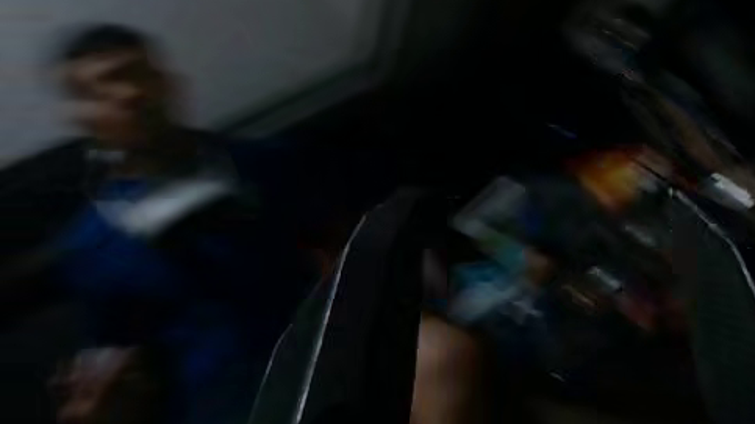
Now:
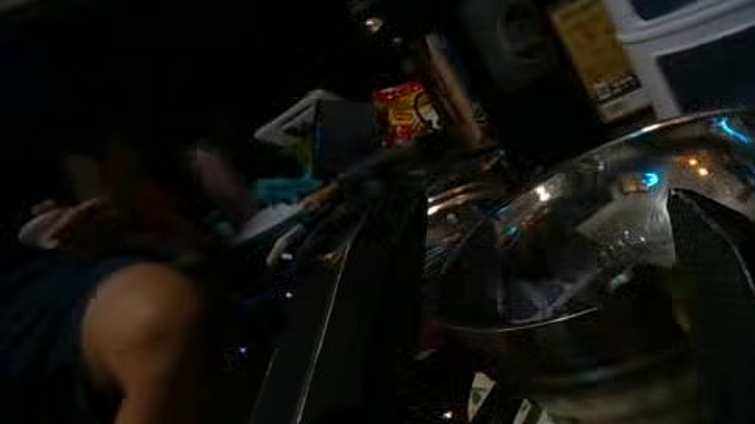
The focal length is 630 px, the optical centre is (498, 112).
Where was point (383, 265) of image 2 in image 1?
on the gripper
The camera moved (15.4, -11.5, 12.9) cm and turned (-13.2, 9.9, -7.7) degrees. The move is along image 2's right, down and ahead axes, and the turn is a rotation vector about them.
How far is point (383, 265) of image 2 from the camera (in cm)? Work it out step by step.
In image 1: it moves with the camera, so can't triangulate
Estimated depth ≈ 8.2 cm
